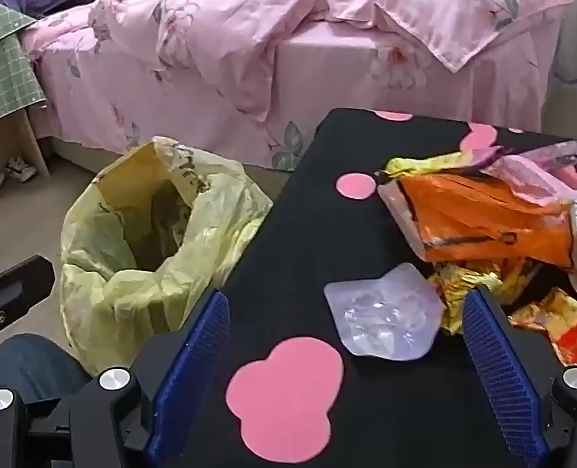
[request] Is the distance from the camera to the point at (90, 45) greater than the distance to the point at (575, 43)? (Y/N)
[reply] N
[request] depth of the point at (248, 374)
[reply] 265mm
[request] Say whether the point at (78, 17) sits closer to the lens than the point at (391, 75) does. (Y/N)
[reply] N
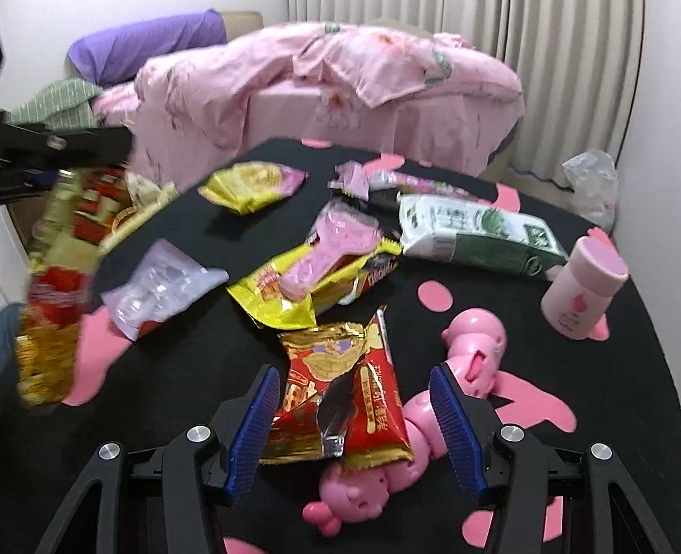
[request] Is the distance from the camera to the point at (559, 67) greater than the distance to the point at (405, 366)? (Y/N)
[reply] Y
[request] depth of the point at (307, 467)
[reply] 132mm
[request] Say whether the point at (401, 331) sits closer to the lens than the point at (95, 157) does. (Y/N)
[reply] N
